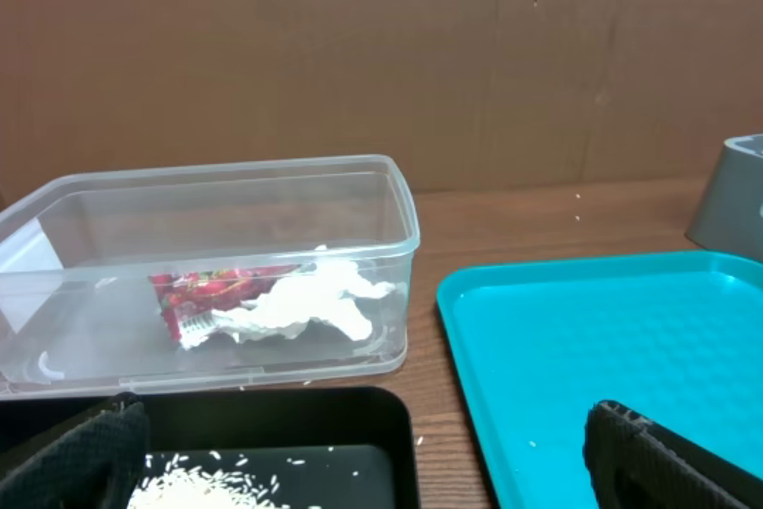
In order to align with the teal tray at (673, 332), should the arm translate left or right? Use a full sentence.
For alignment with the teal tray, the direction of travel is right.
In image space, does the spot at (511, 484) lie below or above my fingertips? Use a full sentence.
The spot at (511, 484) appears below the fingertips in the picture.
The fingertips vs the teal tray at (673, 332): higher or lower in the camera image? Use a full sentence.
In the camera image, the fingertips appear lower than the teal tray at (673, 332).
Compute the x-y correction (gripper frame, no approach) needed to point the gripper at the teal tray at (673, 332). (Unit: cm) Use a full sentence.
The alignment correction needed for the teal tray at (673, 332) in the gripper frame is 23.9 centimeters right and 14.0 centimeters down.
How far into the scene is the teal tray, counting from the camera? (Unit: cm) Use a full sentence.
From where the picture was taken, the teal tray is about 35.8 centimeters away.
